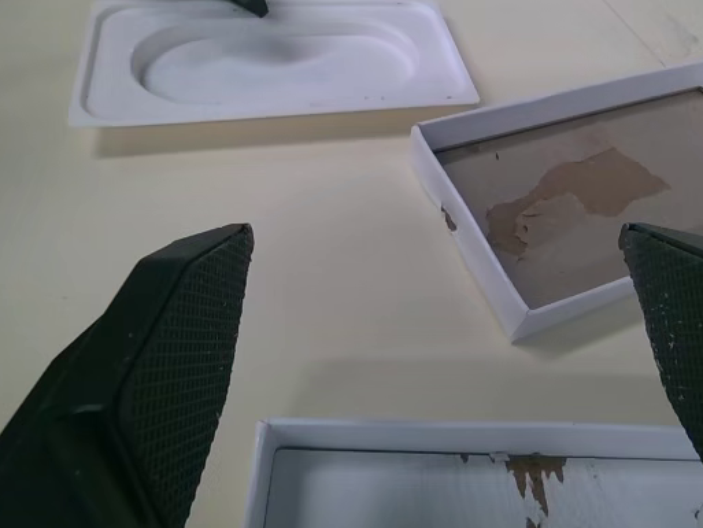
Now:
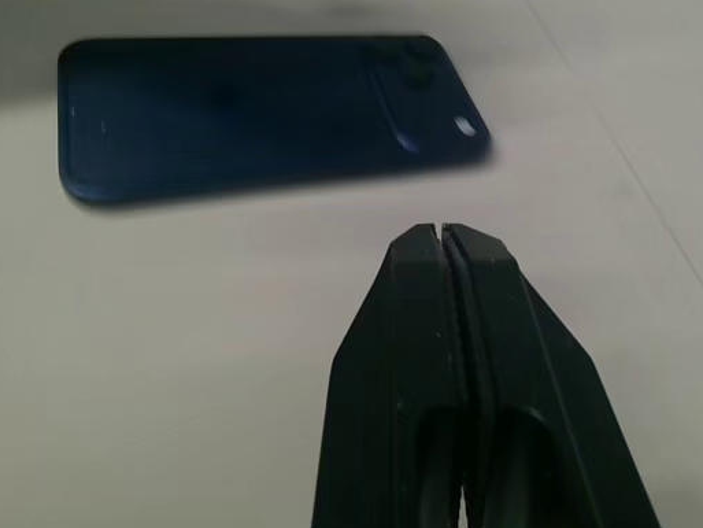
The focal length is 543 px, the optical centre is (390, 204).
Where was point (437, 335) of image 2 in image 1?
on the gripper
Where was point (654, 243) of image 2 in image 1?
[560, 8]
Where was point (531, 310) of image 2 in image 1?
on the gripper
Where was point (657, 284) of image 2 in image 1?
[560, 28]
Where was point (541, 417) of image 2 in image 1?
on the gripper
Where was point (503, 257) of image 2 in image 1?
on the gripper
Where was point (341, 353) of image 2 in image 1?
on the gripper
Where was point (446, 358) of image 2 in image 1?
on the gripper
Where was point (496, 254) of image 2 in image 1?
on the gripper
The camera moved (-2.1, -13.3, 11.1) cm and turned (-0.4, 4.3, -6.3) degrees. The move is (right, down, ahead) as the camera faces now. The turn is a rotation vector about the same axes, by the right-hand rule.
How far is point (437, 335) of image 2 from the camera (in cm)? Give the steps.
Match in image 1: it moves with the camera, so can't triangulate
Estimated depth ≈ 6.5 cm
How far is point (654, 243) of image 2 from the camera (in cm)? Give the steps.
Match in image 1: (560, 8)
Lens distortion: small
With the camera's turn undone = (560, 8) rotated by (0.4, -4.3, 6.3) degrees = (537, 25)
Parallax in y = 25 - 243 = -218 px
Pixels from centre = 25 - 204 = -179 px
Depth = (focal length * move down - pixels from centre * move ahead) / parallax = (543 * (-13.3) - (-179) * 11.1) / (-218) = (-7221.9 - (-1986.9)) / (-218) = -5235 / (-218) = 24.0 cm
